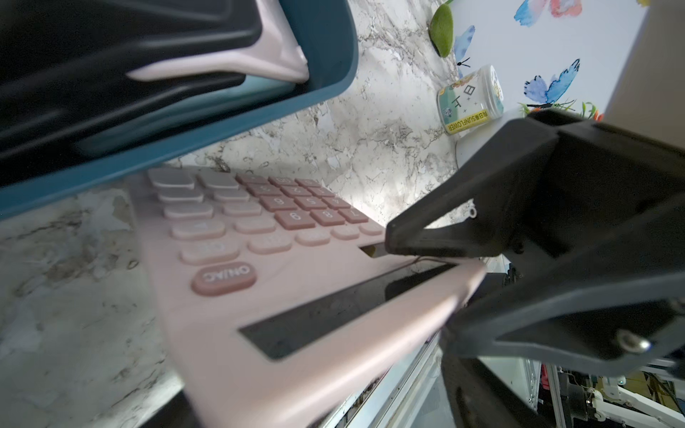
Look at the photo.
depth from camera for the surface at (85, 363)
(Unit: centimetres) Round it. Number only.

10

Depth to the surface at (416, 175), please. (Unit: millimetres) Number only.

346

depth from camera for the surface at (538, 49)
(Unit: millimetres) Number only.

509

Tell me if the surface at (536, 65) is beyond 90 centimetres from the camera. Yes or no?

no

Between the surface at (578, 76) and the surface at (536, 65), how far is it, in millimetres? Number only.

79

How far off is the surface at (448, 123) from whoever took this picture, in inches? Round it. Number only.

17

